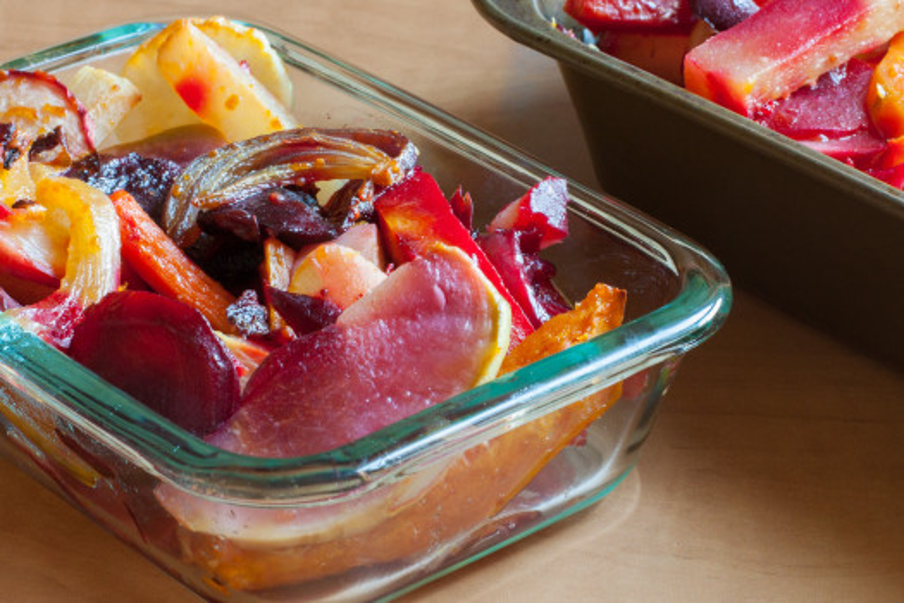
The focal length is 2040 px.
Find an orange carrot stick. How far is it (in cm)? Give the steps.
Location: (167, 264)
Edge pixels: (111, 195), (233, 331)
Apparent size = sqrt((233 - 111)^2 + (331 - 195)^2) = 183 px
Actual size ≈ 4.2 cm
Depth = focal length * actual size / apparent size = 2040 * 4.2 / 183 = 46.8 cm
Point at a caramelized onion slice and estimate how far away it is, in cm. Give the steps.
Location: (283, 169)
Edge pixels: (169, 197), (407, 140)
Apparent size = sqrt((407 - 169)^2 + (197 - 140)^2) = 245 px
Actual size ≈ 5.9 cm
Depth = focal length * actual size / apparent size = 2040 * 5.9 / 245 = 49.1 cm
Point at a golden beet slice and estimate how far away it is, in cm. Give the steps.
Location: (441, 495)
Edge pixels: (235, 588), (620, 323)
Apparent size = sqrt((620 - 235)^2 + (588 - 323)^2) = 467 px
Actual size ≈ 9.7 cm
Depth = focal length * actual size / apparent size = 2040 * 9.7 / 467 = 42.4 cm
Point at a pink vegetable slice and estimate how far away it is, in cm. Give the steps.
Location: (357, 395)
Edge pixels: (202, 533), (484, 278)
Apparent size = sqrt((484 - 202)^2 + (533 - 278)^2) = 380 px
Actual size ≈ 7.8 cm
Depth = focal length * actual size / apparent size = 2040 * 7.8 / 380 = 41.9 cm
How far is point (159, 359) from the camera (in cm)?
41.6
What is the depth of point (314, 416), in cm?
41.0
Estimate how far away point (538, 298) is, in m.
0.475
